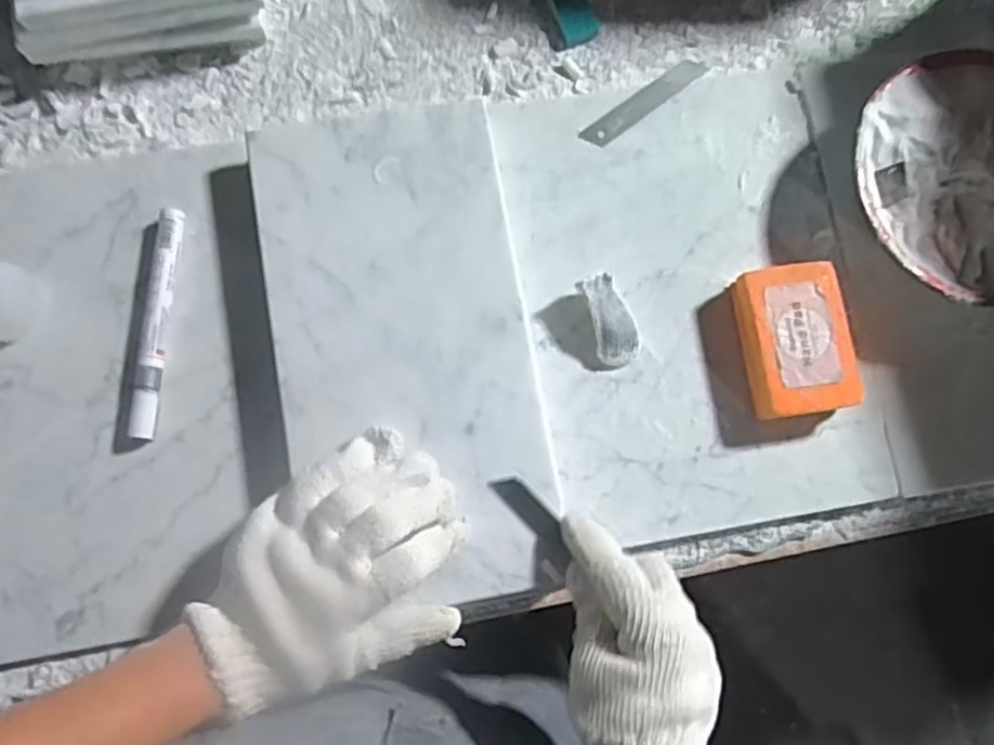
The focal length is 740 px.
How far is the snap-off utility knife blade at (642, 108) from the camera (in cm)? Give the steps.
Opposite edges: (587, 142), (699, 63)
True size parallel to the image plane ≈ 9.6 cm
Size in pixels = sqrt((699 - 587)^2 + (142 - 63)^2) = 137 px
Distance = focal length * true size / size in pixels = 740 * 9.6 / 137 = 51.9 cm
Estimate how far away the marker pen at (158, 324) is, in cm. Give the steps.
Opposite edges: (171, 208), (139, 440)
True size parallel to the image plane ≈ 14.6 cm
Size in pixels = sqrt((171 - 139)^2 + (440 - 208)^2) = 234 px
Distance = focal length * true size / size in pixels = 740 * 14.6 / 234 = 46.2 cm
